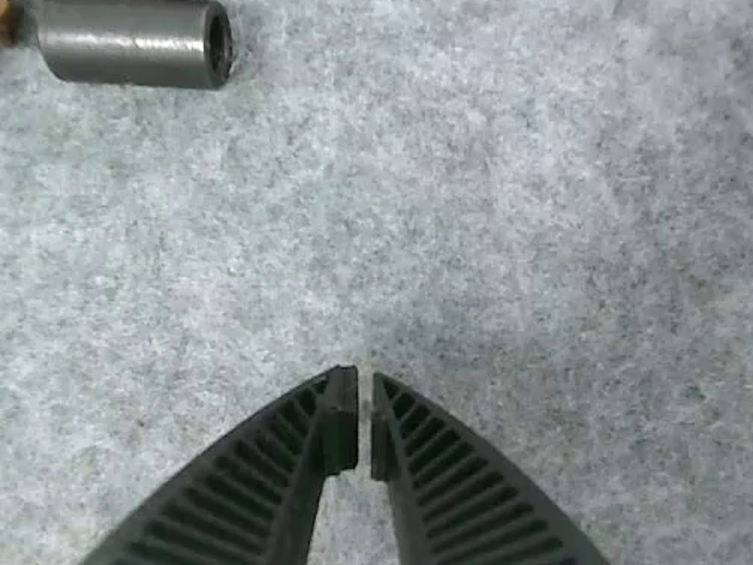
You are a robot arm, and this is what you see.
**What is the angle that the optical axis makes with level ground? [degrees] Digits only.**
83

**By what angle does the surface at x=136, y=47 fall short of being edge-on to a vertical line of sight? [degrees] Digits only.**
57

